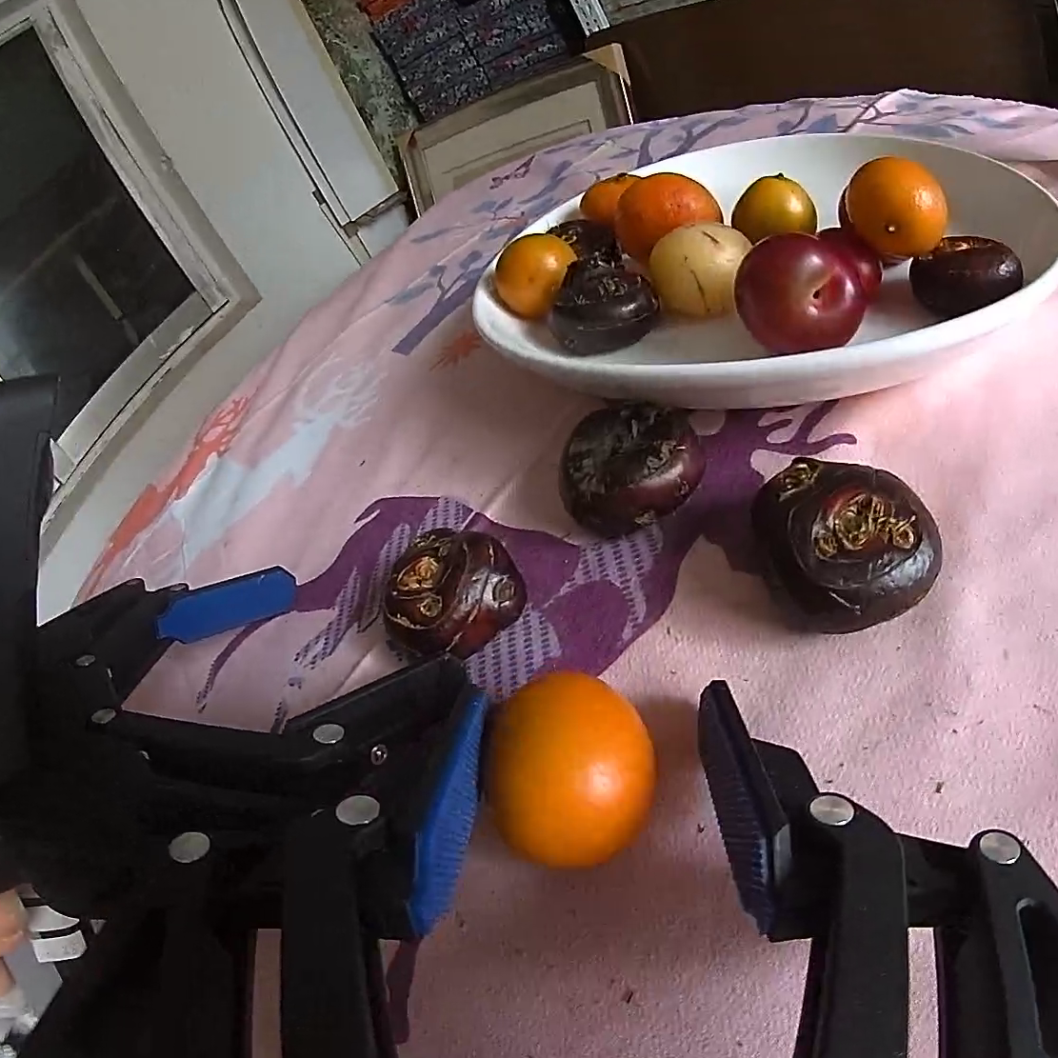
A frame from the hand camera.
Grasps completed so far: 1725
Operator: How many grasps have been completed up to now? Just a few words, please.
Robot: 1725 grasps
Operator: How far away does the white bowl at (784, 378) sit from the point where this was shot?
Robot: 5.3 inches, roughly.
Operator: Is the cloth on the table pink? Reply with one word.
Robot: Yes
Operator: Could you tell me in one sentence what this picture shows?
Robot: A black gripper with blue pads reaches around an orange fruit on a pink patterned tablecloth, with three dark, round water chestnut-like items nearby and a white dish of mixed produce behind them.
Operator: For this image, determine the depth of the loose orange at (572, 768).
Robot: It's roughly 3.8 inches from the lens.
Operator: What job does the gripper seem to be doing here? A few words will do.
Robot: Picking up an orange fruit
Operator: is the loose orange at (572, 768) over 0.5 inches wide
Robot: Yes.
